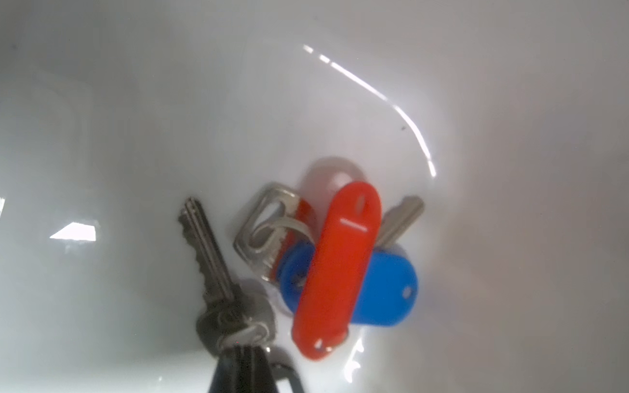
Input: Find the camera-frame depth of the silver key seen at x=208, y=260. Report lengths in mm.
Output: 91 mm
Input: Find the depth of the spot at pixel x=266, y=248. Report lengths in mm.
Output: 95 mm
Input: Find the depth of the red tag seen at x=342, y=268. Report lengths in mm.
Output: 89 mm
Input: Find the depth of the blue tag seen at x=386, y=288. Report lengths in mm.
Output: 107 mm
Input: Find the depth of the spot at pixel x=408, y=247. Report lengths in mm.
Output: 114 mm
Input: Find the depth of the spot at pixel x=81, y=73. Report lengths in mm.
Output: 64 mm
